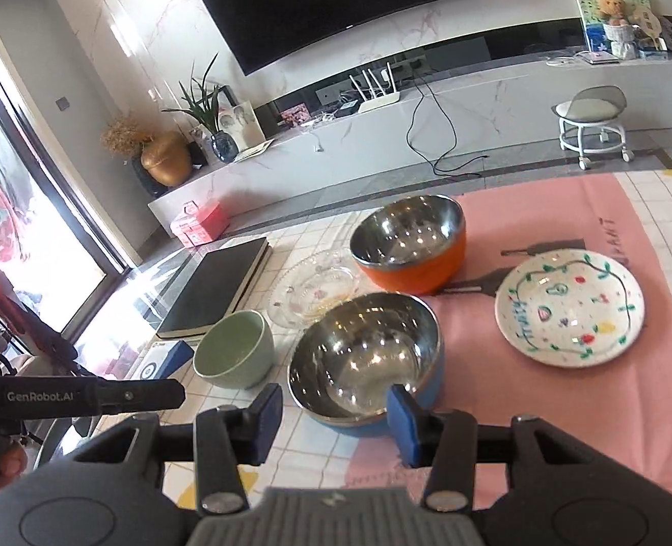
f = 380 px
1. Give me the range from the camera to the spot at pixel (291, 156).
The depth is 1.88 meters.
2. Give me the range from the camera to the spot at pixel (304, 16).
The depth is 1.51 meters.
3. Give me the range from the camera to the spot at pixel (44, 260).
The depth is 2.24 meters.
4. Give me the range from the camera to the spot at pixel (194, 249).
The depth is 2.15 meters.
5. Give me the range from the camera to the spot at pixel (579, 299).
The depth is 0.31 meters.
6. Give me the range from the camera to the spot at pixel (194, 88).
The depth is 1.98 meters.
